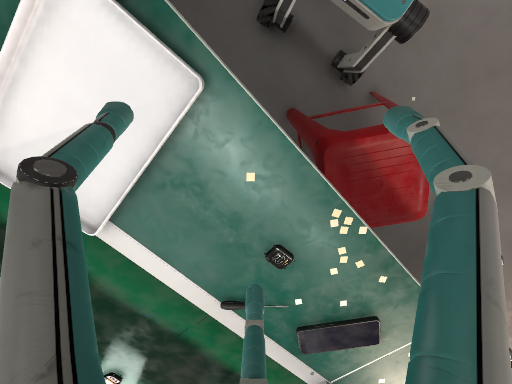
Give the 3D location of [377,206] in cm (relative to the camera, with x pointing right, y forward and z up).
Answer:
(35.4, 74.2, -4.2)

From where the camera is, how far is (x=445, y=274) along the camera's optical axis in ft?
0.183

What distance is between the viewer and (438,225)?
69mm

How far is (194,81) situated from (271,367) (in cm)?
61.1

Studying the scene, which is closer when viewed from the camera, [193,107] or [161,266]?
[193,107]

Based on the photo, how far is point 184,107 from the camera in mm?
336

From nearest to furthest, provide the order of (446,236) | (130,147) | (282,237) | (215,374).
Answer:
(446,236) → (130,147) → (282,237) → (215,374)

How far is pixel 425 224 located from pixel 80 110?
1471 millimetres

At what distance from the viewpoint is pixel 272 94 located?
40.74 inches

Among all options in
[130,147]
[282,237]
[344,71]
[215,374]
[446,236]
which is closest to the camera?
[446,236]

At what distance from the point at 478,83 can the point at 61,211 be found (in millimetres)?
1399

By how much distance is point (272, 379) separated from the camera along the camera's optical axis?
601mm

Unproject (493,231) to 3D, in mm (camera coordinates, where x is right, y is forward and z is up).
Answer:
(57, 61, -9)

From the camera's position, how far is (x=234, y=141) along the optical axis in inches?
14.16

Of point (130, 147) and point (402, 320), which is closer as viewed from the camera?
point (130, 147)

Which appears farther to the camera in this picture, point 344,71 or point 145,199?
point 344,71

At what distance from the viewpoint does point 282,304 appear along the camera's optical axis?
493mm

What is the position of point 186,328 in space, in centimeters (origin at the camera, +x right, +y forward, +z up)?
(-14.5, 52.9, -28.4)

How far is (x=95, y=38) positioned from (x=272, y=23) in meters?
0.803

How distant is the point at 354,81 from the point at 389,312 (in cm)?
79.8

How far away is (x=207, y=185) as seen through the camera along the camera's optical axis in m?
0.388

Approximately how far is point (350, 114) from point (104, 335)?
108.9cm

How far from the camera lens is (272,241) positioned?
1.413 ft
